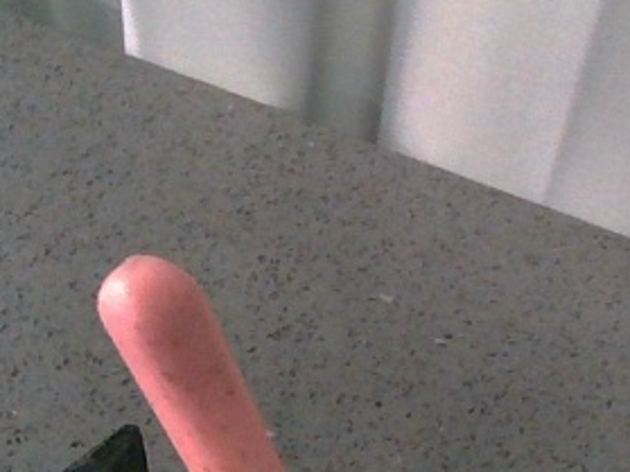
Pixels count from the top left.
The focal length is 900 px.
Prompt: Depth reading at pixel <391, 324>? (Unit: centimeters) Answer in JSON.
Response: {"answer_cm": 33.2}

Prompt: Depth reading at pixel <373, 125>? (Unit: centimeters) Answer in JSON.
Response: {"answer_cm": 41.5}

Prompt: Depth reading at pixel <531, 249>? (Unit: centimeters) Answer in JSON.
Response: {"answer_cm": 35.7}

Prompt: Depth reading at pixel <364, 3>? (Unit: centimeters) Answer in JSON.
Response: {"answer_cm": 38.2}

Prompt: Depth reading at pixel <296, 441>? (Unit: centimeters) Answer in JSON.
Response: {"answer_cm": 30.0}

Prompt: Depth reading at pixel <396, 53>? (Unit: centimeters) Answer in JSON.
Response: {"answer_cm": 38.0}

